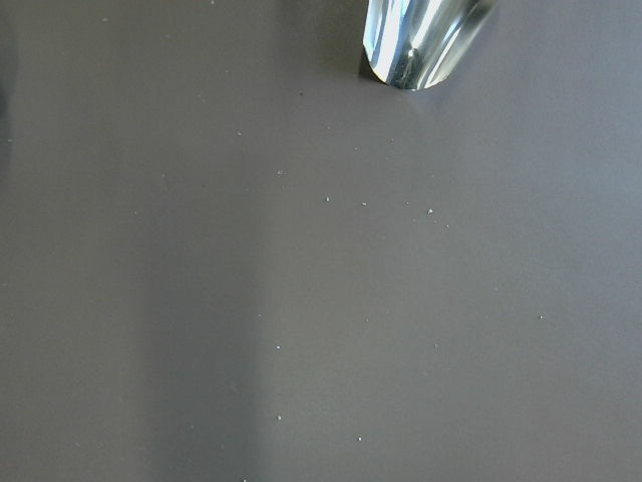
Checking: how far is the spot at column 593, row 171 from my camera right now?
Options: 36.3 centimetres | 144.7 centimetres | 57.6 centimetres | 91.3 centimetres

36.3 centimetres

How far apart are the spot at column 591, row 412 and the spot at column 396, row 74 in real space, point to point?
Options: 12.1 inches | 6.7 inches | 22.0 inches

12.1 inches

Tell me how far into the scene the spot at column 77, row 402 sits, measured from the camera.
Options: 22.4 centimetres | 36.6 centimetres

36.6 centimetres

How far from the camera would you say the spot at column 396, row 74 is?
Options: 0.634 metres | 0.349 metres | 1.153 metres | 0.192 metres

0.349 metres

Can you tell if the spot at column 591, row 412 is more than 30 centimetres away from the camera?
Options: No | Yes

Yes

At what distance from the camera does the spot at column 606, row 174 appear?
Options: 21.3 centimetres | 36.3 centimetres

36.3 centimetres

